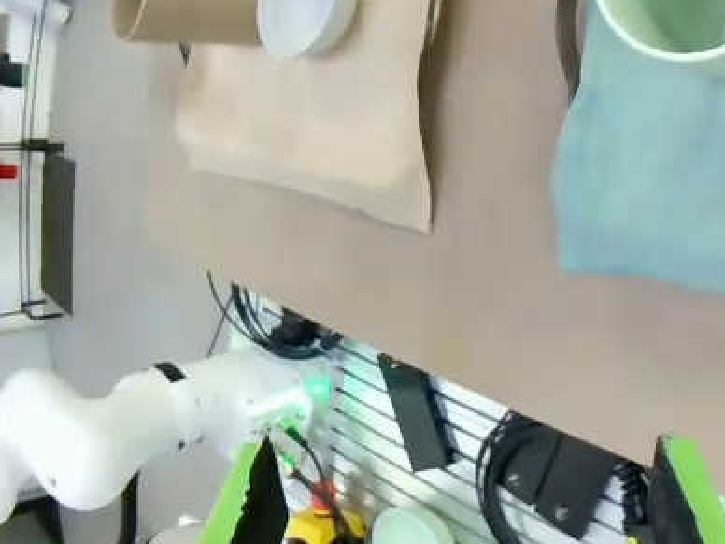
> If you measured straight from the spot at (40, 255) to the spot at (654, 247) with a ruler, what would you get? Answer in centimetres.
Looks like 444.8 centimetres.
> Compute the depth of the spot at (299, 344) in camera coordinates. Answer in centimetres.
Somewhere near 91.0 centimetres.
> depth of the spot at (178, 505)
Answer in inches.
122.6 inches, roughly.
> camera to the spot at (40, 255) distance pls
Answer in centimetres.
It's about 418.1 centimetres away.
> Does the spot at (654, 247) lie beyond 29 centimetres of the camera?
yep
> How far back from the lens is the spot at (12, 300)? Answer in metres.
Depth: 4.113 metres.
